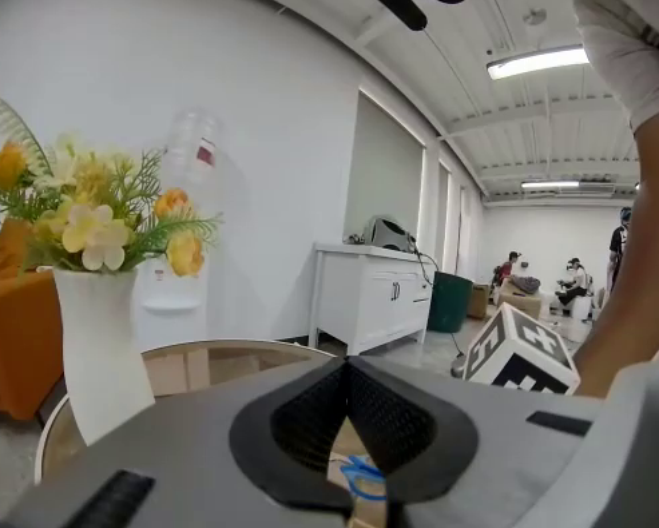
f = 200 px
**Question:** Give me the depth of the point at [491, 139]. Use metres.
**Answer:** Approx. 2.43m.

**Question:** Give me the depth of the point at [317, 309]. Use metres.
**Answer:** Approx. 1.45m.

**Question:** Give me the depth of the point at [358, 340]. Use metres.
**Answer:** Approx. 1.18m.

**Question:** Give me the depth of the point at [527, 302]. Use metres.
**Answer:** Approx. 1.96m.

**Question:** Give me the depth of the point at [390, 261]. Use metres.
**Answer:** Approx. 1.28m.

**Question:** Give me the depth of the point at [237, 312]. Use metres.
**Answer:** Approx. 1.20m.

